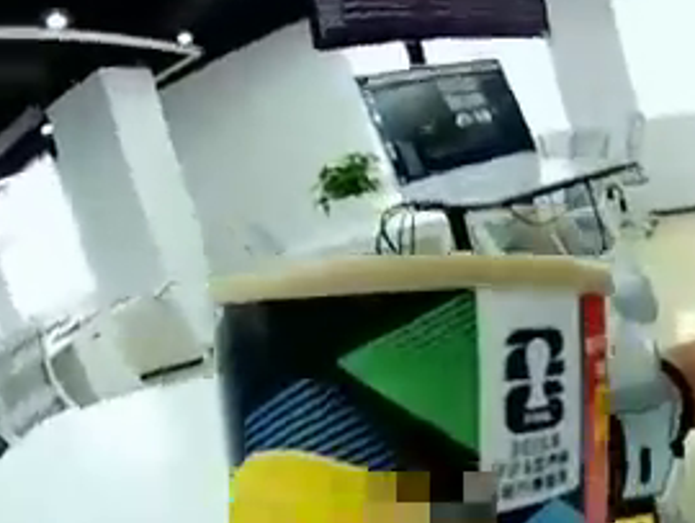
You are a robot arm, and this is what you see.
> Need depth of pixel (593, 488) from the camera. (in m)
0.07m
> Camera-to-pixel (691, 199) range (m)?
3.94m
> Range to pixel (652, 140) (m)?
3.96m
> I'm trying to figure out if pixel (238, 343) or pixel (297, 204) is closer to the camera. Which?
Pixel (238, 343)
